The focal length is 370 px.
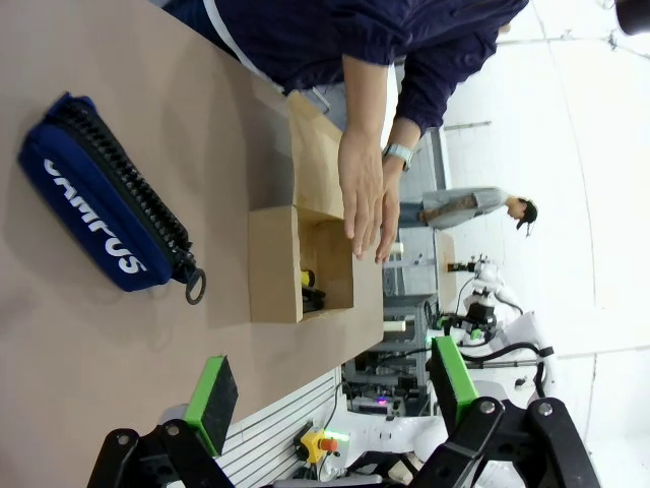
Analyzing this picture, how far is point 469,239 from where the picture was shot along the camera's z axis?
4.026 m

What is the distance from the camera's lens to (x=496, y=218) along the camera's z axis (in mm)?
3878

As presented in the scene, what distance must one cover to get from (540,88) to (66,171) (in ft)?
15.358

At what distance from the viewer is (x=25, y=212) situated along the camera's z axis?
0.259m

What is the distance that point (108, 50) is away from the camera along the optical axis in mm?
335

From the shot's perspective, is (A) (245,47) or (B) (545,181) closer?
(A) (245,47)

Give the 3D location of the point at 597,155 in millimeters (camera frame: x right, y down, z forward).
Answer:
(3105, -1075, 3291)

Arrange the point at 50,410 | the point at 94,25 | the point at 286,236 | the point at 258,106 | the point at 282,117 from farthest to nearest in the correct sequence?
the point at 282,117, the point at 258,106, the point at 286,236, the point at 94,25, the point at 50,410

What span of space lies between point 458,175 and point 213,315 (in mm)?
4062

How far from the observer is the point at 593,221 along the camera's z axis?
335.0 cm

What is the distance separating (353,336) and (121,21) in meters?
0.870

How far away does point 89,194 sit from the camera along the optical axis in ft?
0.906

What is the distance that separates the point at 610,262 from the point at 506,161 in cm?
171.0

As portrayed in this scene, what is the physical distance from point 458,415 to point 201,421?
3.16 inches

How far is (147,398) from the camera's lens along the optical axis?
1.230 feet

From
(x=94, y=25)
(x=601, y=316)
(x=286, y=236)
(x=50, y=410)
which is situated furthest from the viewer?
(x=601, y=316)

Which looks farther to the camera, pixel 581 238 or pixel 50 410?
pixel 581 238

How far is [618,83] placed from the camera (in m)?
3.069

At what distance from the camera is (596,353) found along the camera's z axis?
331.7 centimetres

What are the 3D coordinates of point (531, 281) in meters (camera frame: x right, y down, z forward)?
(2.324, 0.358, 3.700)

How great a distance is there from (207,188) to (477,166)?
13.284 feet

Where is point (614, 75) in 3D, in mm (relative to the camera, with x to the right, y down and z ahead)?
(3494, -2095, 3075)

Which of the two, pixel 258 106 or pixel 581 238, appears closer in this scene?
pixel 258 106
